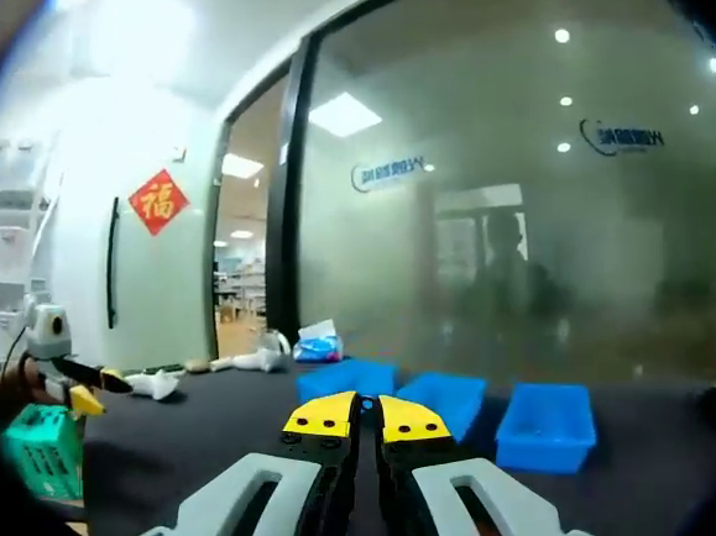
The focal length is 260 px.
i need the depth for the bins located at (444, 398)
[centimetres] 40.3
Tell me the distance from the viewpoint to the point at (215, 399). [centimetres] 40.3
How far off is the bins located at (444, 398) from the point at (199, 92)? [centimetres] 235.7
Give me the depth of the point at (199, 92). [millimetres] 1415
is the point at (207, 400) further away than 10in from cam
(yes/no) Yes
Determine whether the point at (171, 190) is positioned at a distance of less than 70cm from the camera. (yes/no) No
